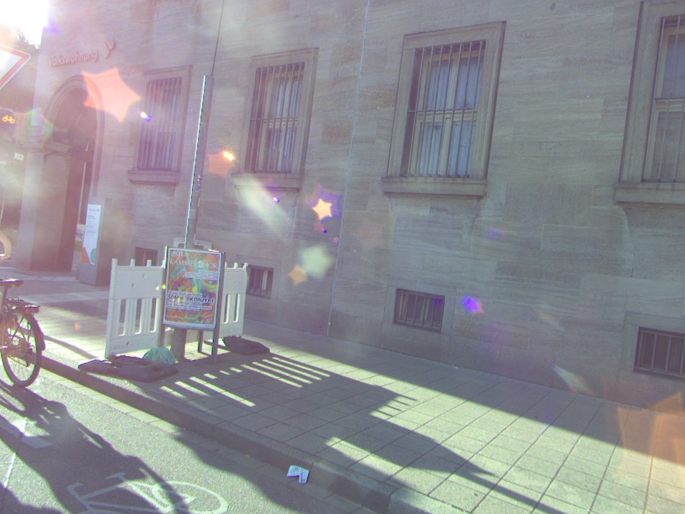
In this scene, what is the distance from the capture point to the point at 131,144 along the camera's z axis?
11.9m

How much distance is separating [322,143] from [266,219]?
1.73 metres

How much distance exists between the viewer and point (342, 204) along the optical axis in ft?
27.6

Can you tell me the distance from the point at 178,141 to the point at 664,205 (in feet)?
29.8

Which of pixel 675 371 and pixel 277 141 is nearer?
pixel 675 371

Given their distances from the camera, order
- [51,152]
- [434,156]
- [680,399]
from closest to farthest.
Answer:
1. [680,399]
2. [434,156]
3. [51,152]

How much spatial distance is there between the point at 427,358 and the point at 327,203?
3040 mm

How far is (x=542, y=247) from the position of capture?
6.52 meters

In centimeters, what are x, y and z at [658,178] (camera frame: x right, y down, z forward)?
(394, -95, 608)

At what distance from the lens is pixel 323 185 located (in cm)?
866

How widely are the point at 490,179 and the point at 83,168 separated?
41.7 ft

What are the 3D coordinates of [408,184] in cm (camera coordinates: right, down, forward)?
(100, -105, 762)

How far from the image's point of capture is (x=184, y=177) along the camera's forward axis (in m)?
10.8

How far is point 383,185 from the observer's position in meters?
7.86

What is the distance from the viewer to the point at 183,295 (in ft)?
19.3

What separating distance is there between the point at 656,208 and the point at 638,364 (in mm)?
1815

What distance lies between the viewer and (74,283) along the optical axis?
12199mm

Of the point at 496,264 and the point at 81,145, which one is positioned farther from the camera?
the point at 81,145

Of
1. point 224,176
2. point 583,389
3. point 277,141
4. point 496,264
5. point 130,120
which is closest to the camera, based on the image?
point 583,389

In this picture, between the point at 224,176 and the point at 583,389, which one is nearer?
the point at 583,389

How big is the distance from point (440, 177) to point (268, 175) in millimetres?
3322

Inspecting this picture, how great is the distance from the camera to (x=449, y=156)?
734cm

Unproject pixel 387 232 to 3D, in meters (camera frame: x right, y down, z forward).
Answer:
(0.72, -0.37, 7.90)
